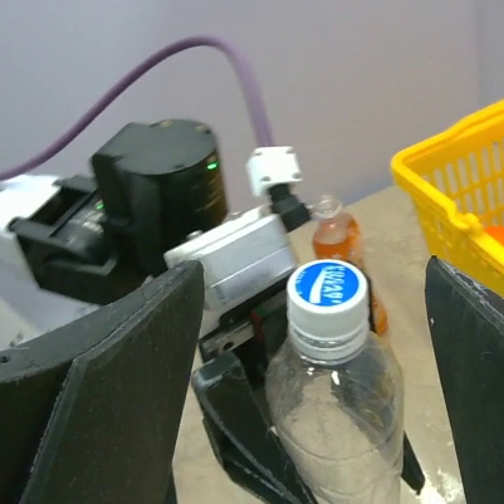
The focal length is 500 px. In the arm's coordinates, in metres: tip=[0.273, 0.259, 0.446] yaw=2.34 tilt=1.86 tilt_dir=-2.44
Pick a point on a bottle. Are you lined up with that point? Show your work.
Bottle: at (333, 381)
Spot straight below the gripper: (360, 415)
Offset right in the picture ~ -0.007 m
Offset up in the picture ~ 0.006 m
Picture right, in the arm's axes = (cos(yaw), sin(yaw)) = (cos(2.34), sin(2.34)) = (-0.696, 0.718)
Picture up, in the arm's axes = (-sin(yaw), cos(yaw)) = (-0.718, -0.696)
Move = offset right * picture right + offset up * picture up = -0.007 * (-0.696, 0.718) + 0.006 * (-0.718, -0.696) = (0.001, -0.009) m
New position = tip + move = (0.273, 0.259) + (0.001, -0.009) = (0.274, 0.250) m
Distance to move = sqrt(0.001**2 + (-0.009)**2) = 0.009 m
Lined up (within 0.02 m)? 0.009 < 0.02, so yes
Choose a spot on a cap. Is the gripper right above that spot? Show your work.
Cap: at (327, 290)
Spot straight below the gripper: (360, 415)
Offset right in the picture ~ -0.001 m
Offset up in the picture ~ 0.019 m
Picture right, in the arm's axes = (cos(yaw), sin(yaw)) = (cos(2.34), sin(2.34)) = (-0.696, 0.718)
Picture up, in the arm's axes = (-sin(yaw), cos(yaw)) = (-0.718, -0.696)
Move = offset right * picture right + offset up * picture up = -0.001 * (-0.696, 0.718) + 0.019 * (-0.718, -0.696) = (-0.013, -0.014) m
New position = tip + move = (0.273, 0.259) + (-0.013, -0.014) = (0.260, 0.245) m
Distance to move = sqrt((-0.013)**2 + (-0.014)**2) = 0.019 m
Lined up (within 0.02 m)? 0.019 < 0.02, so yes
